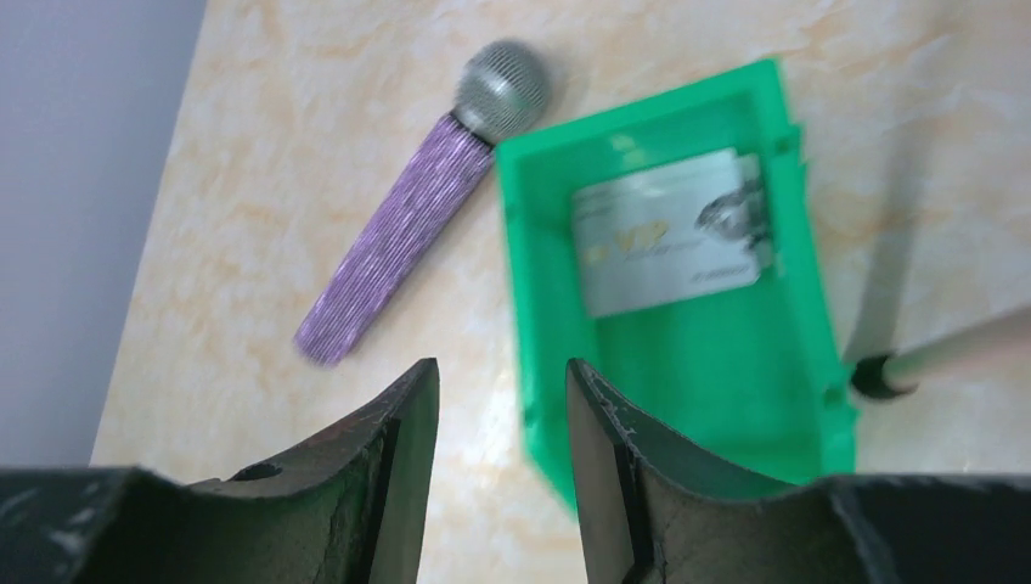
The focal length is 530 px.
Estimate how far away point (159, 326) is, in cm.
48.4
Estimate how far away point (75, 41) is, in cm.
47.3
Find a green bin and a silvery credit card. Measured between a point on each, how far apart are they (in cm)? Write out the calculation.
Green bin: pixel (719, 366), depth ≈ 26.0 cm
Silvery credit card: pixel (668, 247), depth ≈ 25.7 cm
Gap across the image ≈ 6.5 cm
Depth gap = 26.0 − 25.7 = 0.3 cm
Distance = √(gap across the image² + depth gap²) = √(6.5² + 0.3²) = 6.5 cm
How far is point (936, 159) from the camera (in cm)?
23.1
